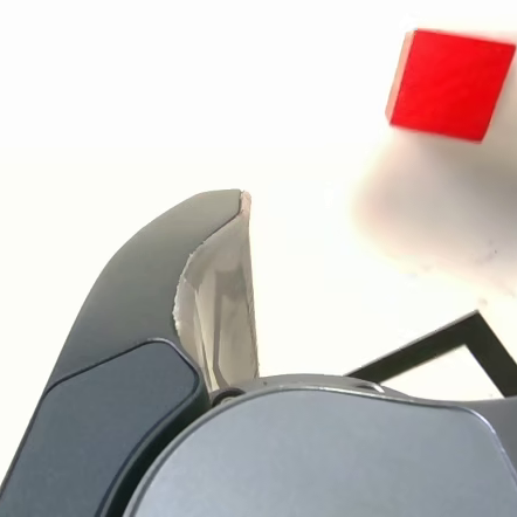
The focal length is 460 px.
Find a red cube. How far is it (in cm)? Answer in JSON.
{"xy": [450, 75], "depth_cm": 18.6}
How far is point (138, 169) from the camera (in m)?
0.281
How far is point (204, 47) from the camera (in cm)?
24.4
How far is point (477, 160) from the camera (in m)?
0.234
